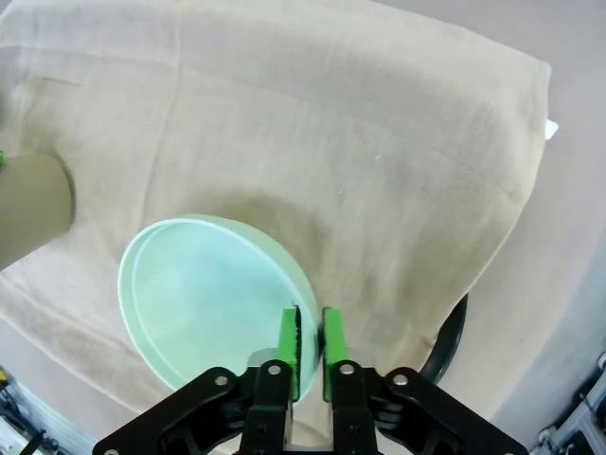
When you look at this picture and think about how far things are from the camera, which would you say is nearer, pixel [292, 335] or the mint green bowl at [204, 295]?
pixel [292, 335]
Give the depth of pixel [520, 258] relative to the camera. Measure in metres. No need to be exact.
about 0.18 metres
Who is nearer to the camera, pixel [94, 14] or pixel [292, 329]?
pixel [292, 329]
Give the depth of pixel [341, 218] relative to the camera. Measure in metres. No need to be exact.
about 0.19 metres
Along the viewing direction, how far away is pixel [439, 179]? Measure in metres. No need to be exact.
about 0.17 metres
